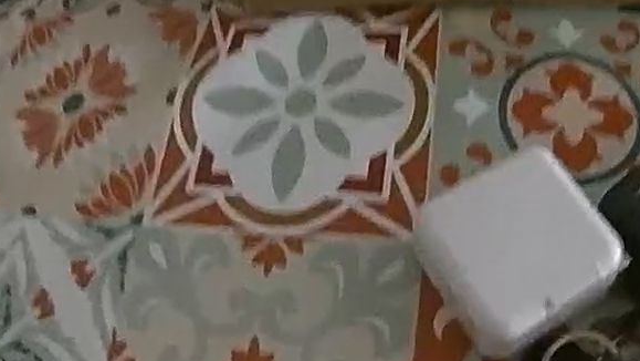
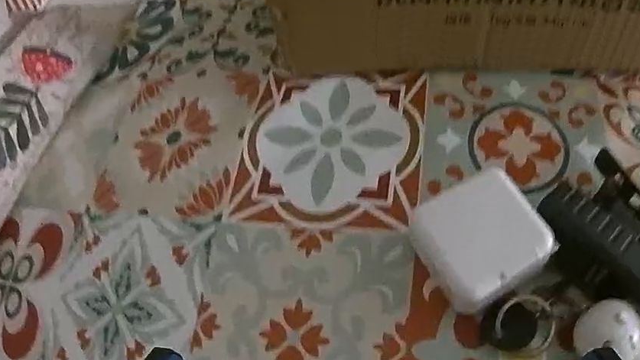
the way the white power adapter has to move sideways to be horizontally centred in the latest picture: left.
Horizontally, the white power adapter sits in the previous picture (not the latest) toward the right.
